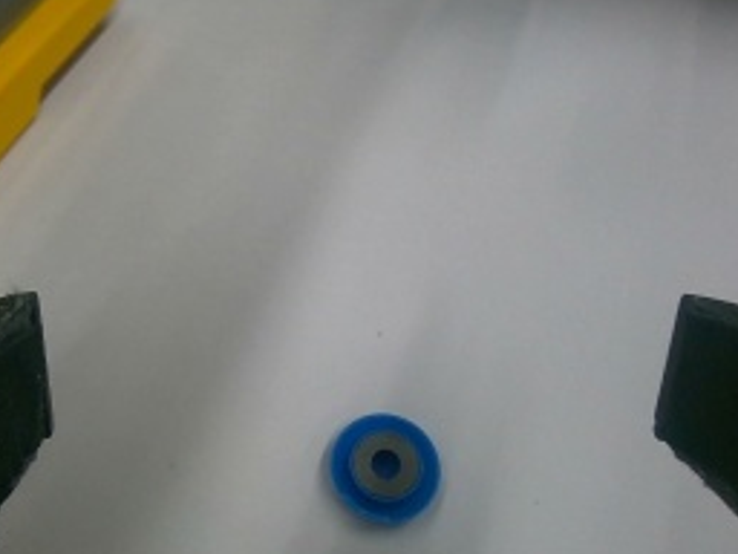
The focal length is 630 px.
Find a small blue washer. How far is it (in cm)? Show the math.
Location: (384, 454)
Edges: (353, 426), (417, 511)
Apparent span = √((417 − 353)² + (511 − 426)²) = 106 px
Real span ≈ 2.7 cm
Distance from the camera = focal length × real span / apparent span = 630 × 2.7 / 106 = 16.0 cm
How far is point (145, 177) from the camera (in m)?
0.237
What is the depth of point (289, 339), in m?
0.198
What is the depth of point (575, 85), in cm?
26.3
